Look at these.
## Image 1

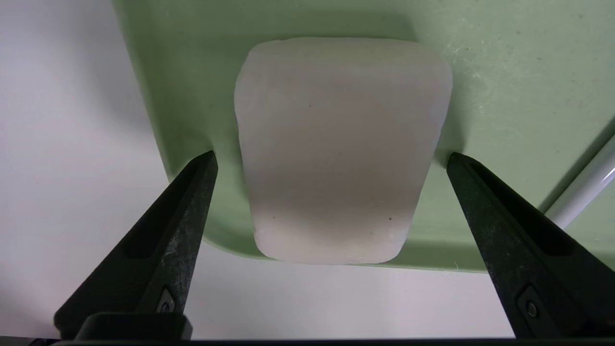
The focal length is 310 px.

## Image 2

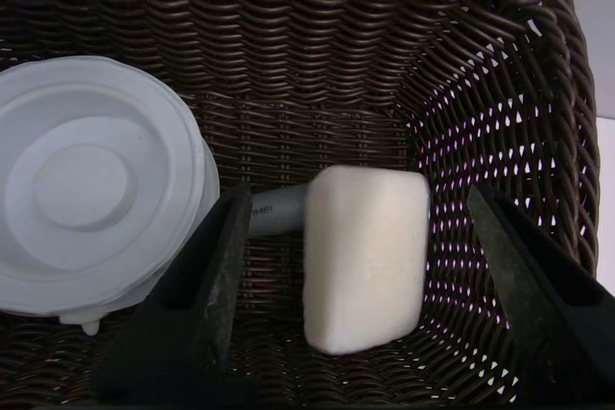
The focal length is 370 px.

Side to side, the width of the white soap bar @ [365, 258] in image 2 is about 6.1 cm.
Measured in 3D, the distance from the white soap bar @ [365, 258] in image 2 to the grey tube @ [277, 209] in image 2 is 5.7 cm.
